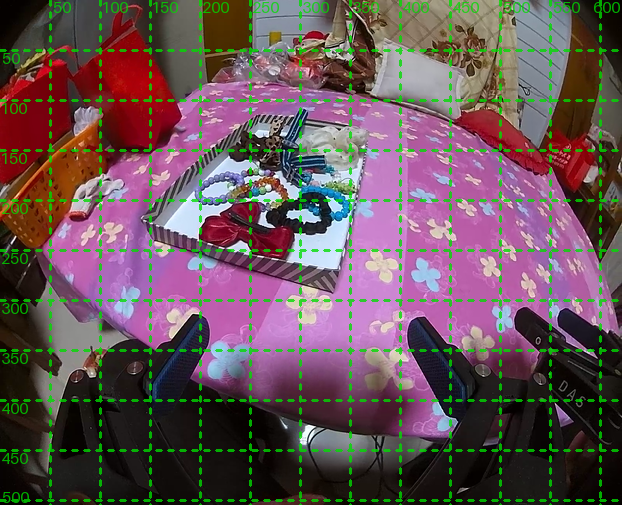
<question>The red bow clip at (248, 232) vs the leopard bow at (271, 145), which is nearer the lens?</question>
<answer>red bow clip</answer>
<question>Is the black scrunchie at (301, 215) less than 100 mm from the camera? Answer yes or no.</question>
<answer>no</answer>
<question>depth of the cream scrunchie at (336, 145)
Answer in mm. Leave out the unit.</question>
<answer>350</answer>
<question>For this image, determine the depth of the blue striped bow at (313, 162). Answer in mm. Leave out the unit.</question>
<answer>328</answer>
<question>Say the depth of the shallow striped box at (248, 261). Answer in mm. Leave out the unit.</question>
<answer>218</answer>
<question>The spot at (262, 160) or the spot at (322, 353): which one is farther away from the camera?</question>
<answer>spot at (262, 160)</answer>
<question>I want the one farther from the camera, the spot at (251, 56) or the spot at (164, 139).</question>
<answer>spot at (251, 56)</answer>
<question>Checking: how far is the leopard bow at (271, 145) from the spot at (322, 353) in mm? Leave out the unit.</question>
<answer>282</answer>
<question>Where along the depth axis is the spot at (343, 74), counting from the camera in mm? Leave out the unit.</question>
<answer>775</answer>
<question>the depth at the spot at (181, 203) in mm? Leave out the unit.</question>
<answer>286</answer>
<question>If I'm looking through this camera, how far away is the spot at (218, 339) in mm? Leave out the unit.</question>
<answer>187</answer>
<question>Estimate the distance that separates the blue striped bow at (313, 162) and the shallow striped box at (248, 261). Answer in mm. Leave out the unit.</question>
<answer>188</answer>
